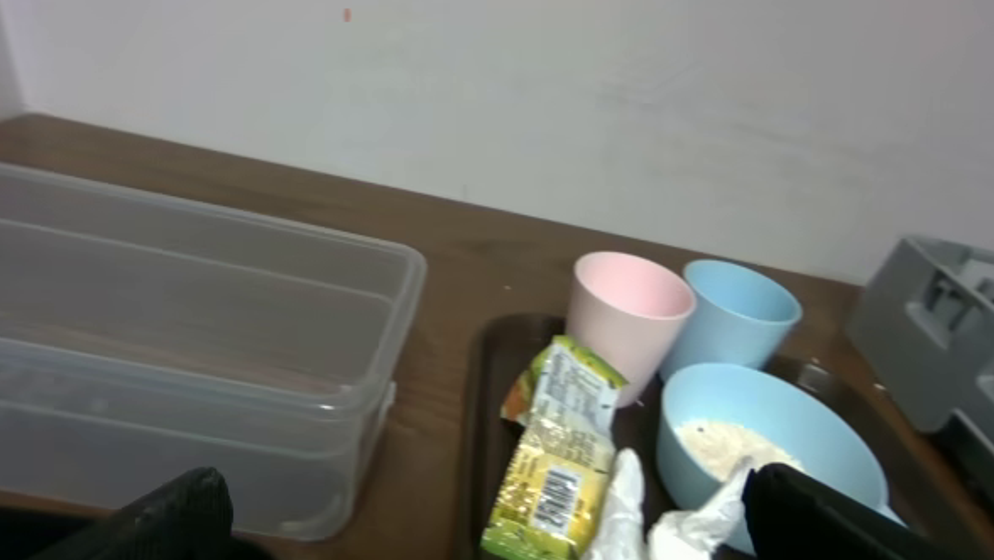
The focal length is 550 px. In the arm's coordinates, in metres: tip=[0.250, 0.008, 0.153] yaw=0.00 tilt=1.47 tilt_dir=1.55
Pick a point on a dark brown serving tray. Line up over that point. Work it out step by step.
Dark brown serving tray: at (504, 335)
Where the gripper would land: below the picture
Error right in the picture ≈ 0.044 m
Error up in the picture ≈ 0.272 m
Picture right, in the arm's axes = (cos(yaw), sin(yaw)) = (cos(0.00), sin(0.00)) = (1.000, 0.000)
Picture up, in the arm's axes = (-sin(yaw), cos(yaw)) = (0.000, 1.000)
Move = error right × picture right + error up × picture up = 0.044 × (1.000, 0.000) + 0.272 × (0.000, 1.000) = (0.044, 0.272) m
New position = tip + move = (0.250, 0.008) + (0.044, 0.272) = (0.294, 0.280) m
Distance to move = √(0.044² + 0.272²) = 0.276 m
Lined up before the move (within 0.02 m)? 0.276 ≥ 0.02, so no
